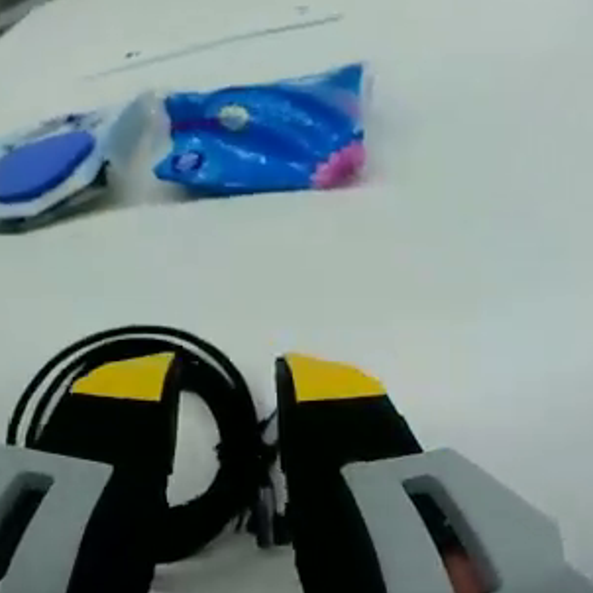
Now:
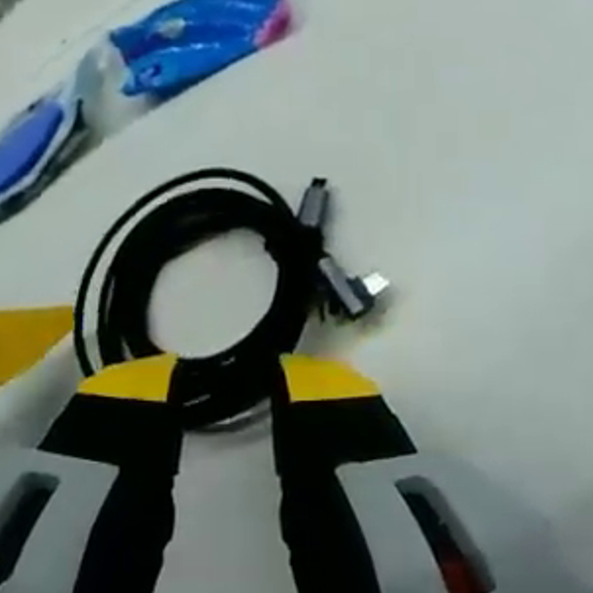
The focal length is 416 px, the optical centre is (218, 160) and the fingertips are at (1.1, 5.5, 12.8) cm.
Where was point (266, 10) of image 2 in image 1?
[338, 143]
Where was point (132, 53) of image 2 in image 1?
[183, 124]
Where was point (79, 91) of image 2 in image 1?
[111, 146]
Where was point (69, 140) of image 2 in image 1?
[85, 191]
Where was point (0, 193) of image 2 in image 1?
[4, 204]
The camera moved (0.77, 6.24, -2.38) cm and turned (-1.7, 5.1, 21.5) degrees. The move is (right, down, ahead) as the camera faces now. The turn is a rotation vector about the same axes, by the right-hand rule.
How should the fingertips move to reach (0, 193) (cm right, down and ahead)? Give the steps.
In image 1: (4, 204)
Lens distortion: too large to triangulate
Estimated depth: about 31.2 cm
Right of the camera: about -18.1 cm
Down from the camera: about 2.7 cm
From the fingertips = (right, down, depth) - fingertips = (-18.1, 2.7, 31.2) - (1.1, 5.5, 12.8) = (-19.2, -2.8, 18.4) cm
Is that point where the fingertips would close? no
